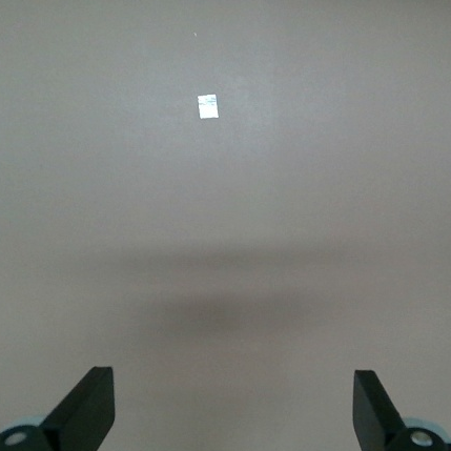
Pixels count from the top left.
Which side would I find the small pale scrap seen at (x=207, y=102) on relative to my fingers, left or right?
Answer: left
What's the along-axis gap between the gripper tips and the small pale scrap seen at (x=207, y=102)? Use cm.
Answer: 38.9 cm
